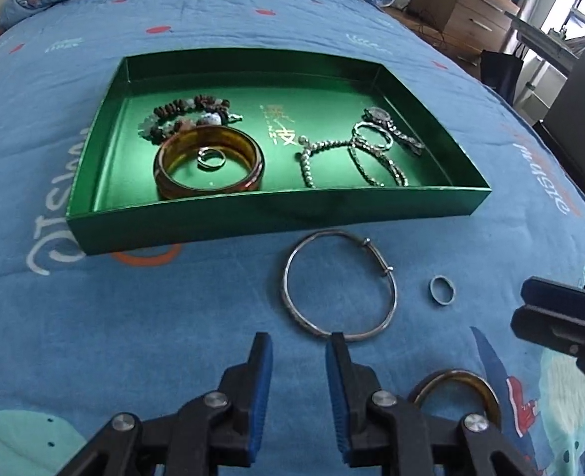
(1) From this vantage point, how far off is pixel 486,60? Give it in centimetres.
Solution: Seen from the camera, pixel 486,60 lies at a depth of 127.2 centimetres.
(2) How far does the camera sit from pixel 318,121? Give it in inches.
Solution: In camera coordinates, pixel 318,121 has a depth of 10.6 inches.
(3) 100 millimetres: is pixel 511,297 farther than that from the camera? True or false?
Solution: true
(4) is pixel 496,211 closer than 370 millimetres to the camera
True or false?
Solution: true
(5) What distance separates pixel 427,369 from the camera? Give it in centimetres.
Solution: Seen from the camera, pixel 427,369 lies at a depth of 15.6 centimetres.
